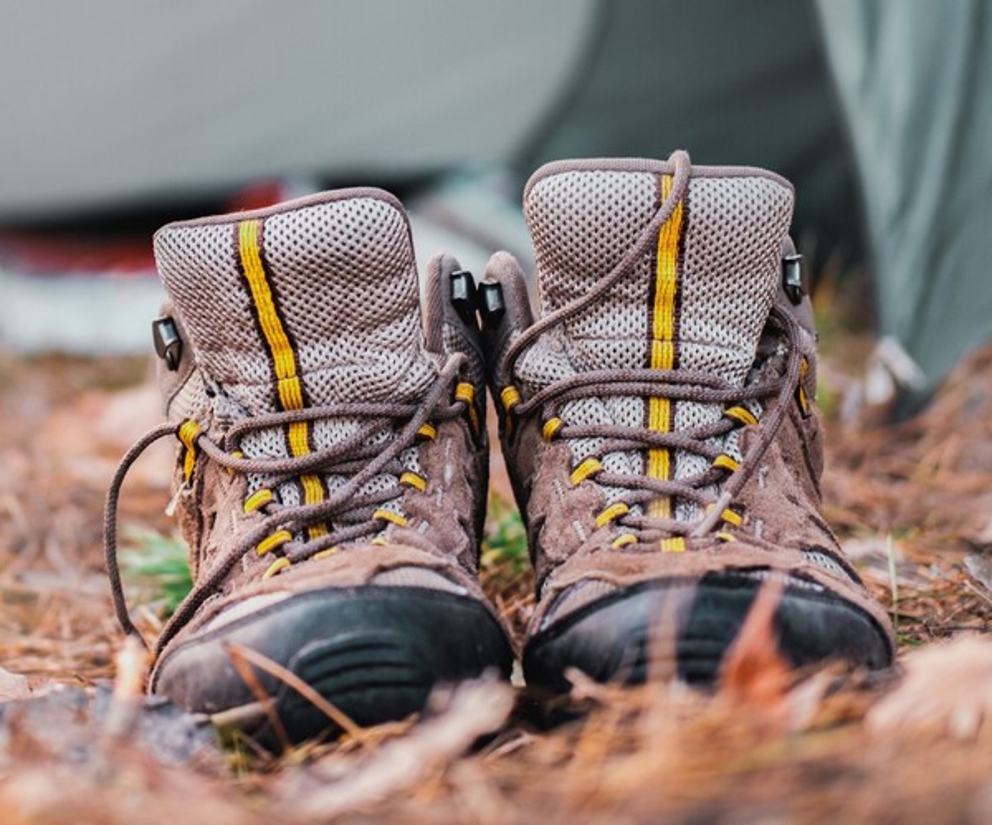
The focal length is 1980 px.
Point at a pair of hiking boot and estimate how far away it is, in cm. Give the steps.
Position in the image: (405, 443)
Opposite edges: (114, 490), (815, 410)
Span in the image = sqrt((815 - 114)**2 + (490 - 410)**2) = 706 px
Physical span ~ 21.7 cm
Distance from the camera = focal length * physical span / span in the image = 1980 * 21.7 / 706 = 60.9 cm
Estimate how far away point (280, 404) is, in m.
0.612
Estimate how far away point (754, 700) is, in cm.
49.7
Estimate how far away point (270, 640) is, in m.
0.541
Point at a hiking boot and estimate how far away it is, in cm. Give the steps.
Position in the image: (321, 467)
Opposite edges: (301, 199), (331, 724)
Span in the image = sqrt((331 - 301)**2 + (724 - 199)**2) = 526 px
Physical span ~ 16.0 cm
Distance from the camera = focal length * physical span / span in the image = 1980 * 16.0 / 526 = 60.2 cm
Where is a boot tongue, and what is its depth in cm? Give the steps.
Position in the image: (655, 296)
Opposite edges: (615, 498), (668, 171)
Span in the image = sqrt((668 - 615)**2 + (498 - 171)**2) = 331 px
Physical span ~ 10.3 cm
Distance from the camera = focal length * physical span / span in the image = 1980 * 10.3 / 331 = 61.6 cm
